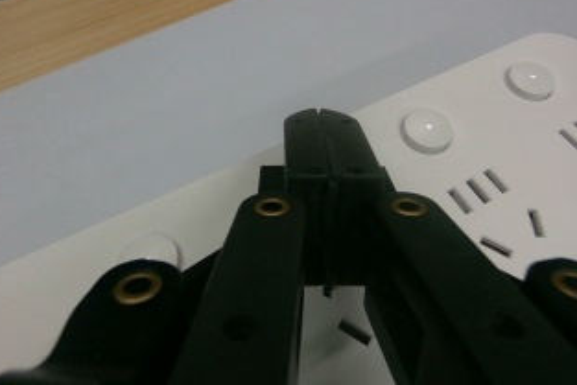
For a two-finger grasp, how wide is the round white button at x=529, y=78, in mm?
15 millimetres
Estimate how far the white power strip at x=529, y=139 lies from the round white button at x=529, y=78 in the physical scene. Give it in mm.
24 millimetres
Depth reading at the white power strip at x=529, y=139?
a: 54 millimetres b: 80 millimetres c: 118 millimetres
c
